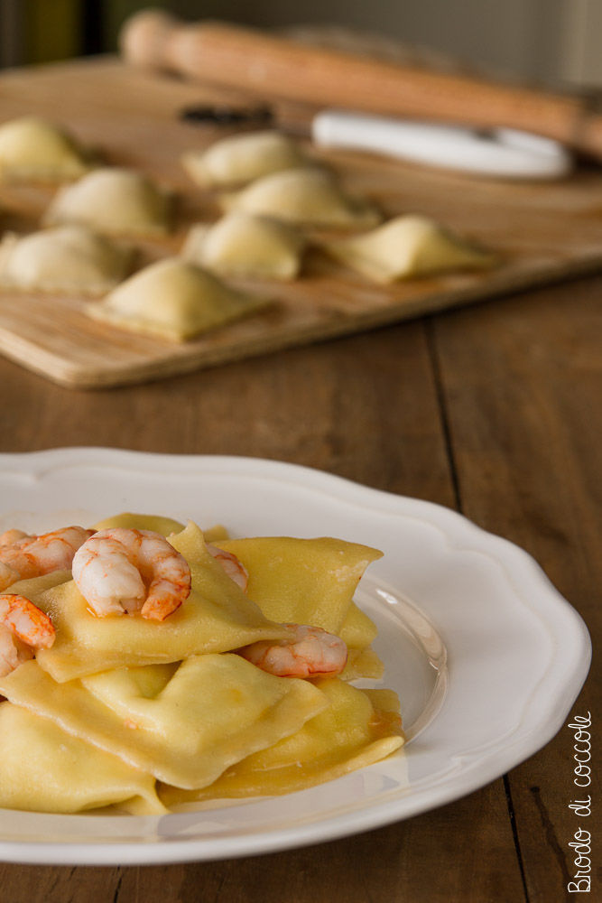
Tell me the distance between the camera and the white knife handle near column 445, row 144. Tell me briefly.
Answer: Maybe 85.7 centimeters.
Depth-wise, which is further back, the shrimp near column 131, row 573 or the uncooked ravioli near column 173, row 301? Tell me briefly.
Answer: The uncooked ravioli is further away.
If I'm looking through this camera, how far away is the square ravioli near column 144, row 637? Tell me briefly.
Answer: Depth: 39.6 centimeters.
